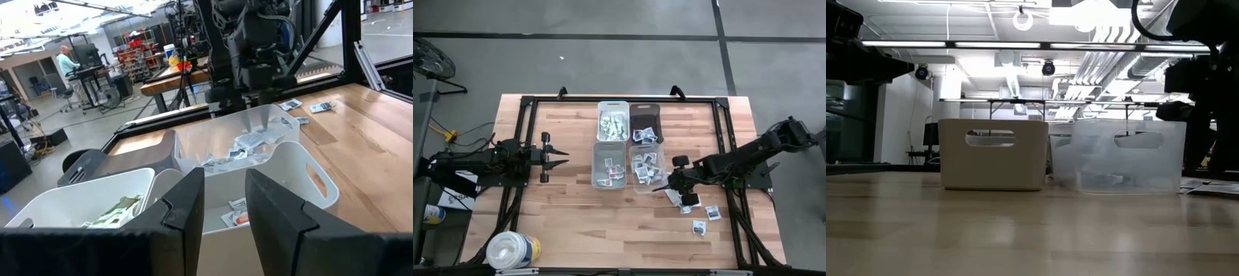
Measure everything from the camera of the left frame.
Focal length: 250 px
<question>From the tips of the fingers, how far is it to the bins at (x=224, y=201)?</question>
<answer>27 centimetres</answer>
